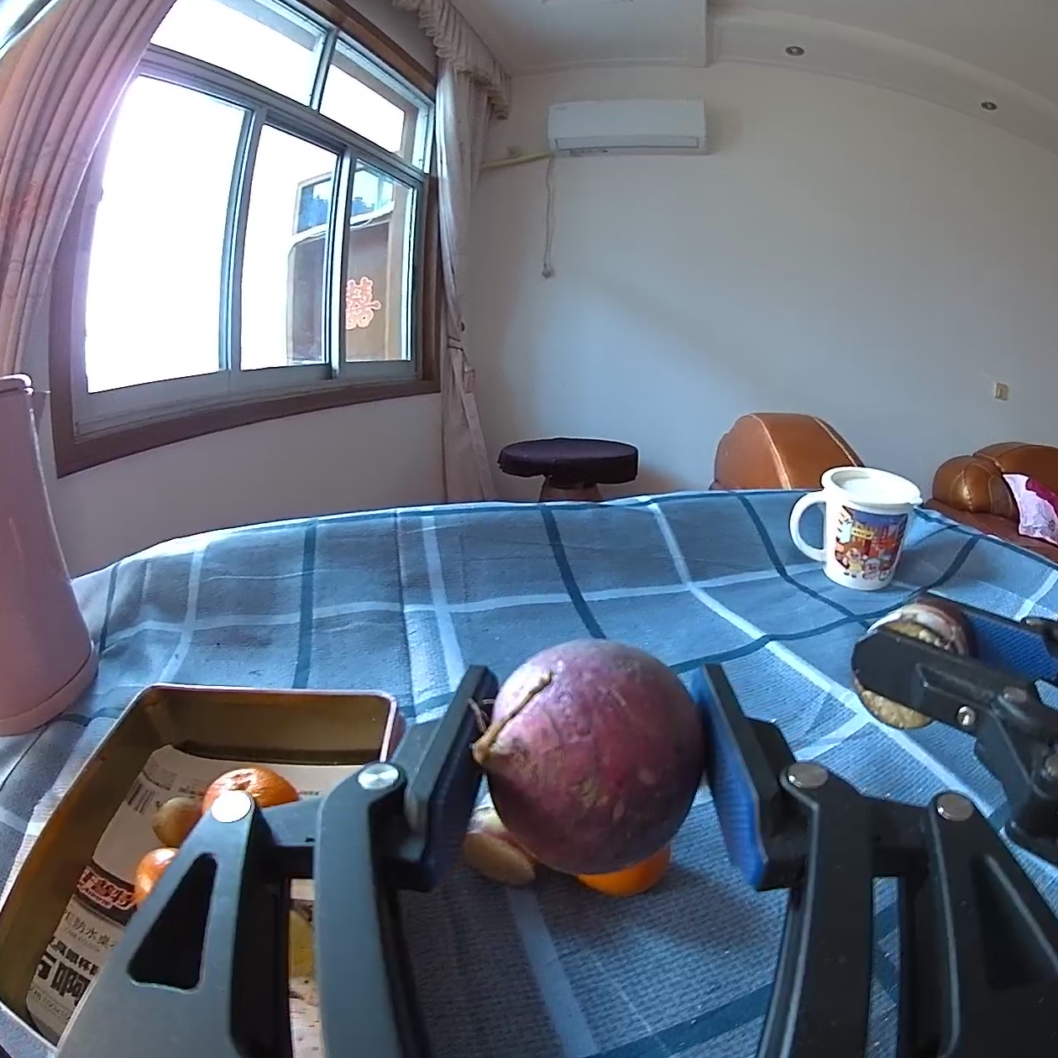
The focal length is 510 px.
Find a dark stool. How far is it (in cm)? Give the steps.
Position in the image: (573, 467)
Edge pixels: (501, 469), (637, 469)
Size in pixels = 637 - 501 = 136 px
Physical size ≈ 56.6 cm
Depth = focal length × physical size / size in pixels = 510 × 56.6 / 136 = 212.2 cm
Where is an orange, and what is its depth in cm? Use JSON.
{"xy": [633, 880], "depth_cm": 15.0}
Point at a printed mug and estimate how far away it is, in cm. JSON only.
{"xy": [871, 505], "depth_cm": 39.7}
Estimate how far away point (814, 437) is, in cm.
138.8
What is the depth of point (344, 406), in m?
1.60
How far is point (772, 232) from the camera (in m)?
2.04
